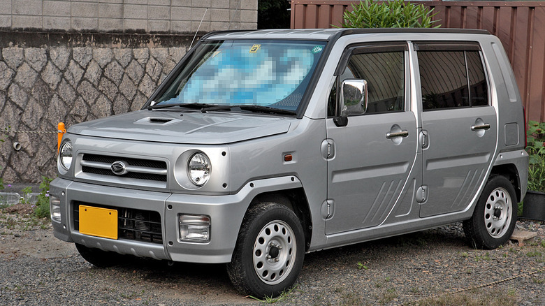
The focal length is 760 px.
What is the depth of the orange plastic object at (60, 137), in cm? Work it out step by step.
Opposite edges: (58, 122), (58, 153)
Actual size ≈ 33.3 cm
Size in pixels = 153 − 122 = 31 px
Depth = focal length × actual size ÷ size in pixels = 760 × 33.3 ÷ 31 = 816.4 cm
